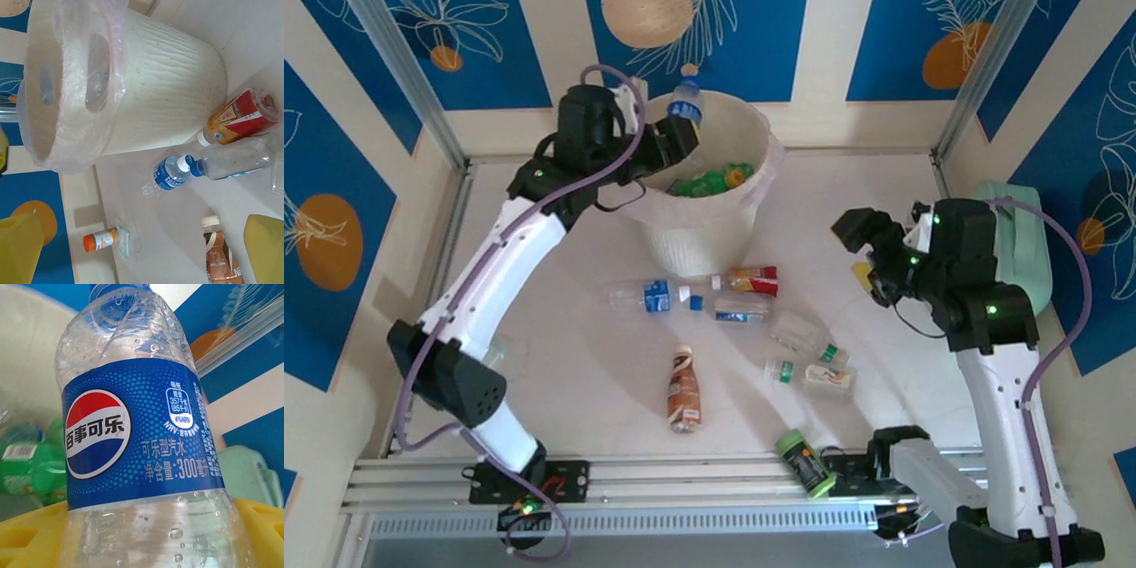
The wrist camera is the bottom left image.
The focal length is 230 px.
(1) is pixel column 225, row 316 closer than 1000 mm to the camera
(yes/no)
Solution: yes
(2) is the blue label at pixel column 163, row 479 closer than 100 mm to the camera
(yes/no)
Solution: yes
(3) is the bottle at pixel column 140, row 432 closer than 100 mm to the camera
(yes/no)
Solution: yes
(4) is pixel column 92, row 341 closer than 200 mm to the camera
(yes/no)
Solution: yes
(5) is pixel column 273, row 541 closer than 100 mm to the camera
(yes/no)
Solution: yes
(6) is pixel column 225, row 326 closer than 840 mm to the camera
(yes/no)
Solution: yes
